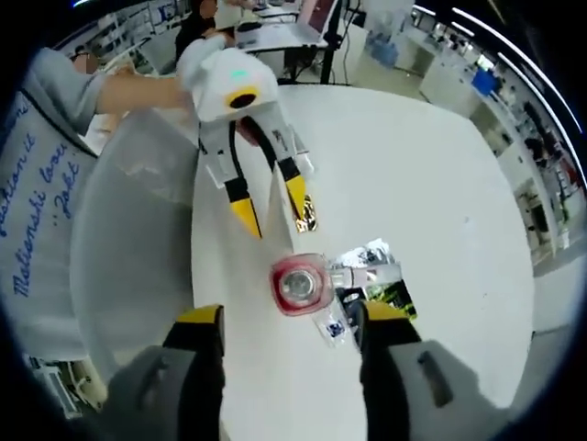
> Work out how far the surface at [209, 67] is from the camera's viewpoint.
10.1 cm
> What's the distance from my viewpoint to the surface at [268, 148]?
18.7 cm
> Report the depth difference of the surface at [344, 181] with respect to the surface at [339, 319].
9.2 cm
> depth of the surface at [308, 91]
45.4 cm
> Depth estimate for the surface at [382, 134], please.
40.1 cm
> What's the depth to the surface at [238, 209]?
18.5 cm
